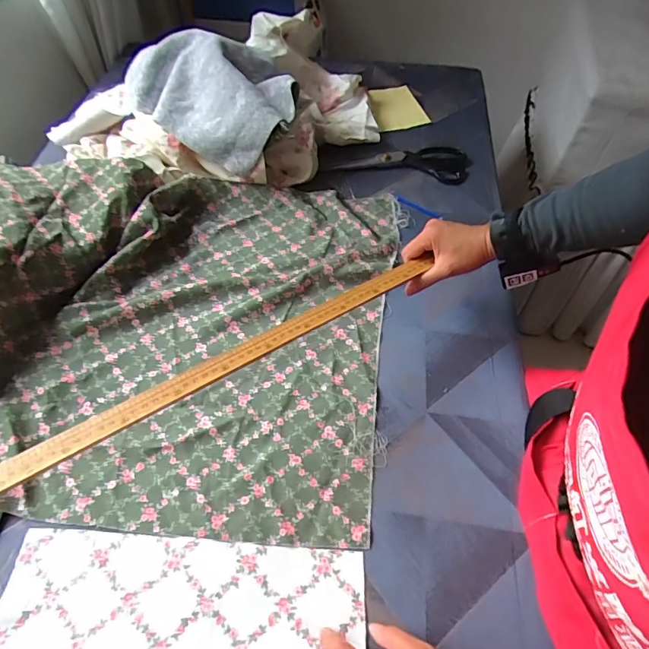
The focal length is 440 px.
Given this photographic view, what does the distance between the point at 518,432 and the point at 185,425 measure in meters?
0.409

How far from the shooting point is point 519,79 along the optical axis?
1287mm

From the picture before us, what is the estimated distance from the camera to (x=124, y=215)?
670mm

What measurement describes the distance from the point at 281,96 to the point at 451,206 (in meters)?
0.344

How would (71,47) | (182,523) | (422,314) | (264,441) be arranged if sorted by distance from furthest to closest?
(71,47)
(422,314)
(264,441)
(182,523)

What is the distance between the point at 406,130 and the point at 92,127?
58.9cm

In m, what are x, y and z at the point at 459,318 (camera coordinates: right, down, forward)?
(0.195, -0.008, 0.642)

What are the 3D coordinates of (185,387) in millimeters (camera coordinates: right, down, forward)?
(-131, 59, 420)

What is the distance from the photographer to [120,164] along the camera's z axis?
689 mm

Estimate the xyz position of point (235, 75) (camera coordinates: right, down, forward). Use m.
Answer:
(-0.144, -0.405, 0.723)

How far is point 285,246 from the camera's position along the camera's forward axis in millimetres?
725

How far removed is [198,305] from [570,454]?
511mm

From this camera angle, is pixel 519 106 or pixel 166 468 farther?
pixel 519 106

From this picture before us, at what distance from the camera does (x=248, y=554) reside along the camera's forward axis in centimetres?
46.9

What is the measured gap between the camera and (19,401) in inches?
21.73

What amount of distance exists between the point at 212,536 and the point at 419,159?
0.711 metres

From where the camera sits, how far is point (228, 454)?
52.9 cm

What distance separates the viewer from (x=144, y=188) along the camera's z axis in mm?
704

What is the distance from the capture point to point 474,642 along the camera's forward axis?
16.81 inches

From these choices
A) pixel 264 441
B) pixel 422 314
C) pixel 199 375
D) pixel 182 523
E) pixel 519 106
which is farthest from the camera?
pixel 519 106

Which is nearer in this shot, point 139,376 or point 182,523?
point 182,523

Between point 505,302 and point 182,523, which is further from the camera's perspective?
point 505,302

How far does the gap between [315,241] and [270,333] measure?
0.299 metres
